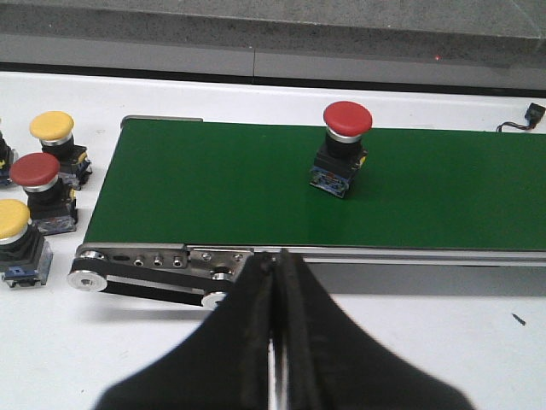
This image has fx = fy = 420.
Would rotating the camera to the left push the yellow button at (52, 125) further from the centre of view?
No
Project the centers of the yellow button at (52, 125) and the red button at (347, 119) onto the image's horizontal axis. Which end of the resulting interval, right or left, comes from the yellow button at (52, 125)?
Left
